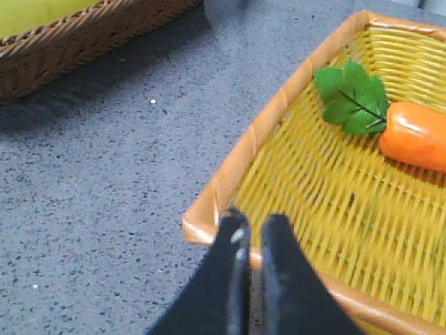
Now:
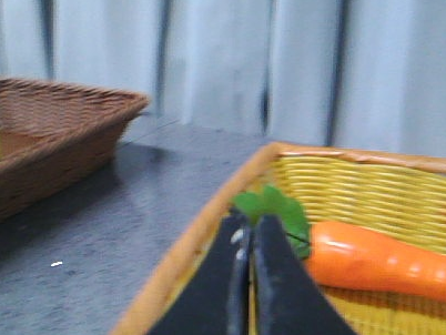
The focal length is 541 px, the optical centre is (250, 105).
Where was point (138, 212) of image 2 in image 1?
[225, 60]
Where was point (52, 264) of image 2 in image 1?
[150, 101]
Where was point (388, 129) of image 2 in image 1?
out of view
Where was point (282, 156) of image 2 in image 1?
[370, 26]
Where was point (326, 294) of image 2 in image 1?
[393, 167]
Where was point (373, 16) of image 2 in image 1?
out of view
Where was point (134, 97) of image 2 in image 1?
out of view
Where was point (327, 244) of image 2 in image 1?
[402, 125]
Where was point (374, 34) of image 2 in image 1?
out of view
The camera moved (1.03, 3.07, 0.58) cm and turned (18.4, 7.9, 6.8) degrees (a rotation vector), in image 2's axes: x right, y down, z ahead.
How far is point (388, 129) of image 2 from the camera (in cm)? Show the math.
Match in image 1: out of view, so can't triangulate
Depth by eye ≈ 61.7 cm
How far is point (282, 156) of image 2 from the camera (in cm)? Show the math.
Match in image 1: (370, 26)
Lens distortion: small
Without the rotation = (370, 26) rotated by (-18.4, -7.9, -6.8) degrees = (294, 192)
Shift in y = 192 - 156 = 36 px
Pixels from centre = 192 - 105 = 87 px
Depth = (focal length * move down - pixels from centre * move ahead) / shift = (541 * 3.07 - 87 * 0.58) / 36 = (1660.87 - 50.46) / 36 = 1610.41 / 36 = 44.7 cm
